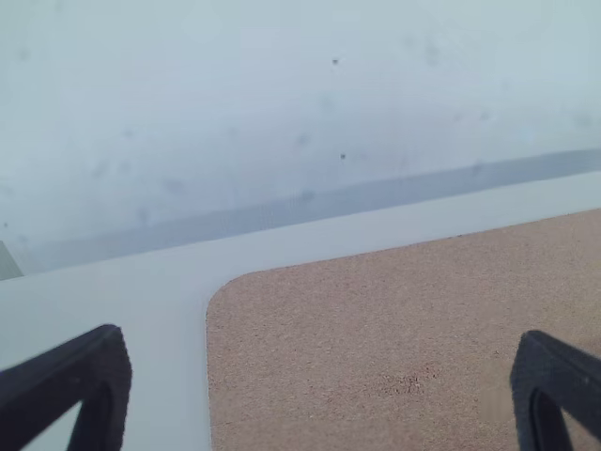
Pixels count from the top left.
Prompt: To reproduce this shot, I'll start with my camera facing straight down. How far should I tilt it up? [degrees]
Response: 48

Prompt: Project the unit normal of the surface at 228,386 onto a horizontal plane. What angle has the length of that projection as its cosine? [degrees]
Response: 88

